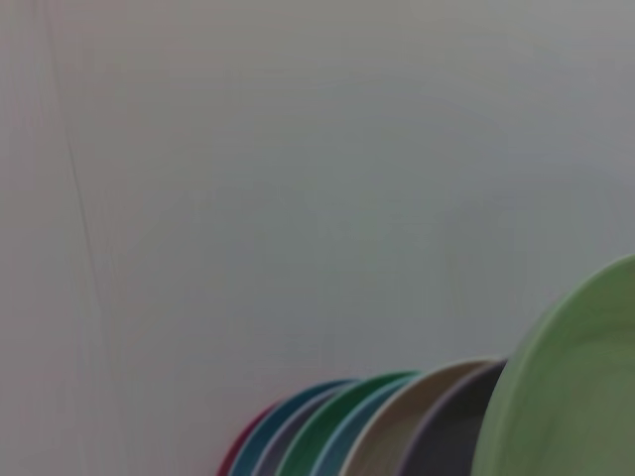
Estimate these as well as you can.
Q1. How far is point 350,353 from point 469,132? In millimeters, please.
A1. 197 millimeters

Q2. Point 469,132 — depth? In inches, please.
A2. 18.4 inches

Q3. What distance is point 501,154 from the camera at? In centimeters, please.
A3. 47.4 centimeters

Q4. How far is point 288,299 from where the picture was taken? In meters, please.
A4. 0.402 meters

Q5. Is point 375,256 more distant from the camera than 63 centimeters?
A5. no

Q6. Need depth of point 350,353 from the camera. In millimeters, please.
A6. 404 millimeters

